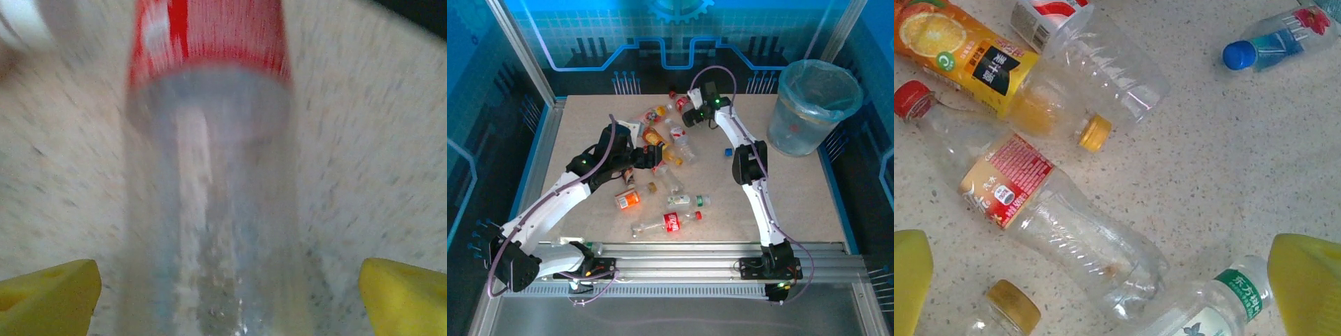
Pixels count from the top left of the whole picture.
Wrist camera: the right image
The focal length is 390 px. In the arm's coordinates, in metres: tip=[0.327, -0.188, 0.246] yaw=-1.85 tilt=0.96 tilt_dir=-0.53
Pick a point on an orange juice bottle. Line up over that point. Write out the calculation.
Orange juice bottle: pixel (974, 63)
Going straight down, the gripper lands at: (1001, 277)
Gap right in the picture: about -0.040 m
Gap up in the picture: about 0.151 m
Picture right, in the arm's axes = (cos(yaw), sin(yaw)) = (cos(-1.85), sin(-1.85)) = (-0.276, -0.961)
Picture up, in the arm's axes = (-sin(yaw), cos(yaw)) = (0.961, -0.276)
Move = gap right * picture right + gap up * picture up = -0.040 * (-0.276, -0.961) + 0.151 * (0.961, -0.276) = (0.156, -0.003) m
Target = tip + move = (0.327, -0.188) + (0.156, -0.003) = (0.483, -0.191) m
Length of the move = sqrt(0.156^2 + (-0.003)^2) = 0.156 m
Lined up before the move (within 0.02 m)? 0.156 >= 0.02, so no
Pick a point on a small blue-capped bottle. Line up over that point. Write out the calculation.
Small blue-capped bottle: pixel (1271, 45)
Going straight down, the gripper lands at: (1001, 277)
Gap right in the picture: about 0.263 m
Gap up in the picture: about 0.239 m
Picture right, in the arm's axes = (cos(yaw), sin(yaw)) = (cos(-1.85), sin(-1.85)) = (-0.276, -0.961)
Picture up, in the arm's axes = (-sin(yaw), cos(yaw)) = (0.961, -0.276)
Move = gap right * picture right + gap up * picture up = 0.263 * (-0.276, -0.961) + 0.239 * (0.961, -0.276) = (0.157, -0.319) m
Target = tip + move = (0.327, -0.188) + (0.157, -0.319) = (0.484, -0.507) m
Length of the move = sqrt(0.157^2 + (-0.319)^2) = 0.356 m
Lined up before the move (within 0.02 m)? 0.356 >= 0.02, so no
